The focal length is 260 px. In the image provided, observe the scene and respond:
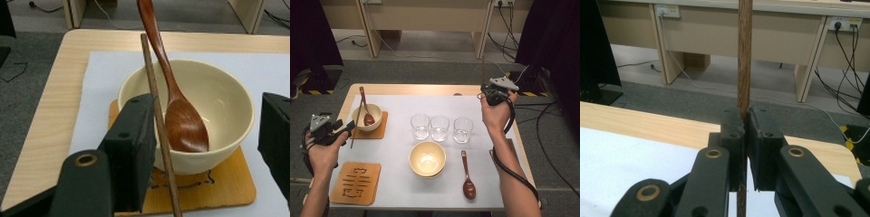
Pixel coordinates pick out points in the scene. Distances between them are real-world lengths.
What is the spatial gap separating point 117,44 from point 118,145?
0.401 metres

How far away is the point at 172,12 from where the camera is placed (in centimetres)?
195.6

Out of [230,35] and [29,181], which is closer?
[29,181]

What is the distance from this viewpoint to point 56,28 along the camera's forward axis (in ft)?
5.619

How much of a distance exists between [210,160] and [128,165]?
0.141 m

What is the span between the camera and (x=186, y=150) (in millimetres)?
237

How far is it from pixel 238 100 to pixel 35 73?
1.317 metres

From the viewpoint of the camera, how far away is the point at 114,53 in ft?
1.316

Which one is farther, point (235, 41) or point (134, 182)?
point (235, 41)

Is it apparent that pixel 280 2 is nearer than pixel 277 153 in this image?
No

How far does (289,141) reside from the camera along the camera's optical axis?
2.90 inches

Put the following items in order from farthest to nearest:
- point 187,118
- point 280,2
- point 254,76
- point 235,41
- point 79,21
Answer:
point 280,2 → point 79,21 → point 235,41 → point 254,76 → point 187,118

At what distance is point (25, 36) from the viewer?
163.0 cm

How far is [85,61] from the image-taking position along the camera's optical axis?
417 millimetres

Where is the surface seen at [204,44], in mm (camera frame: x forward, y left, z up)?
(462, -108, 117)

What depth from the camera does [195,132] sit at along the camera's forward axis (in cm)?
24.3

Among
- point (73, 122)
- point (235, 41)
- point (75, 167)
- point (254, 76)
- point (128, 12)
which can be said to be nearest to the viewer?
point (75, 167)

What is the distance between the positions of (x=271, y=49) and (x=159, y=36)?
0.288 metres

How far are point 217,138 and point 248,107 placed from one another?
50 millimetres

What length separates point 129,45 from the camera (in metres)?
0.451

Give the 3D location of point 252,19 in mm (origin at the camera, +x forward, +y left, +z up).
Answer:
(1705, -745, 614)

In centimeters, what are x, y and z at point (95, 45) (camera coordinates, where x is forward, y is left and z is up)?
(44.8, 8.1, 10.5)

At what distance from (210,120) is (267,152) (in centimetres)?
19.4
